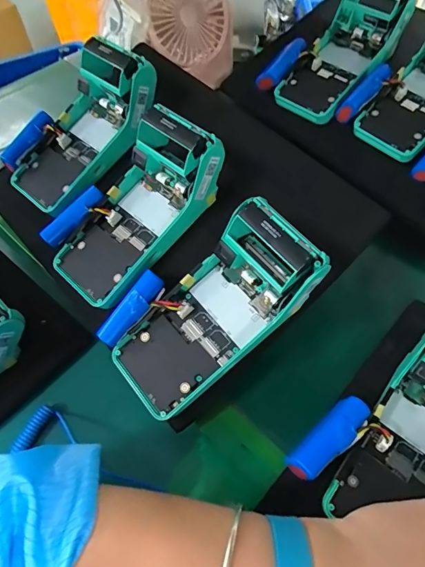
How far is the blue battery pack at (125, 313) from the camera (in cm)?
30.6
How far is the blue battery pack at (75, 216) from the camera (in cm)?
34.9
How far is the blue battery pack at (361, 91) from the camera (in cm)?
42.8
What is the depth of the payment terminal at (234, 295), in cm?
30.1
